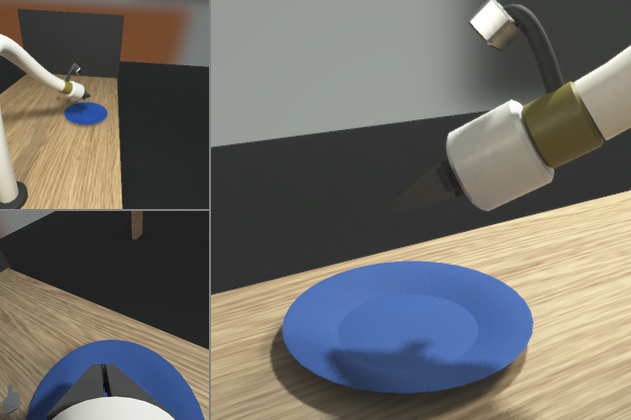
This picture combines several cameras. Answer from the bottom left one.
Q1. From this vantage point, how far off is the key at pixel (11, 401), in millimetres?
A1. 238

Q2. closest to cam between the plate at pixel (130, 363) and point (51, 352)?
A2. plate at pixel (130, 363)

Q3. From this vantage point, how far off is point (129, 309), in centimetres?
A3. 157.7

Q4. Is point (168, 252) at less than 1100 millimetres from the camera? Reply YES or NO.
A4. NO

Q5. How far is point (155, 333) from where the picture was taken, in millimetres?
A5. 290

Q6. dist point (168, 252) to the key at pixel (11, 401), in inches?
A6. 92.0

